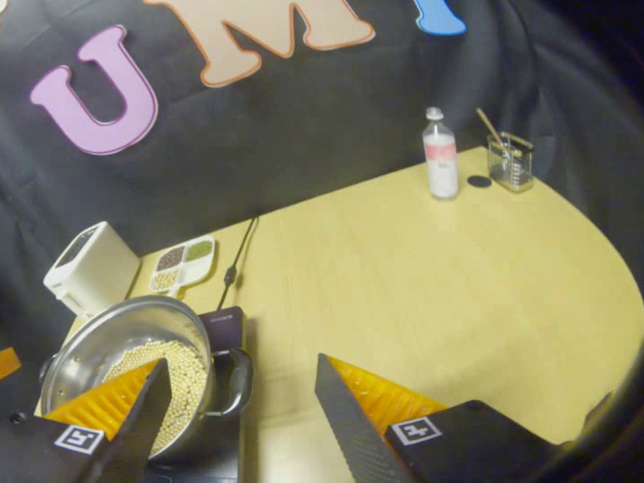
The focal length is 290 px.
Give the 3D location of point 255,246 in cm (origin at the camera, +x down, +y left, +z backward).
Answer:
(1.2, 13.7, -58.2)

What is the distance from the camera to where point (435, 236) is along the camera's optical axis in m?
0.471

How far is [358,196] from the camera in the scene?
0.632m

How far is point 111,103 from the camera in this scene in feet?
1.285

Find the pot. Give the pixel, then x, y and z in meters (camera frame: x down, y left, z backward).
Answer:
(130, 356), at (0.177, 0.241, -0.289)

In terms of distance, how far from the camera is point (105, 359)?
0.915 feet

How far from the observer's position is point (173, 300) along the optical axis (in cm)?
28.0

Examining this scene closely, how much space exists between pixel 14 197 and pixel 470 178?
1.137m

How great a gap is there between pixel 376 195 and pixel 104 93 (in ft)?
2.025

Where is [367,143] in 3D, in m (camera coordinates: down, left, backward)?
(-0.239, -0.110, -0.599)

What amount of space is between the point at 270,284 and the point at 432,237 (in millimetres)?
295

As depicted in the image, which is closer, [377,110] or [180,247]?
[377,110]

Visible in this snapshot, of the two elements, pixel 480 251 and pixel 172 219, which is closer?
pixel 480 251

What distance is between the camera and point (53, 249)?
55.0cm

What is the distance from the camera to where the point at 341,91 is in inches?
19.89

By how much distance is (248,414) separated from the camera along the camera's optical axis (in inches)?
11.50

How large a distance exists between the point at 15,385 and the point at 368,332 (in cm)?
87.8
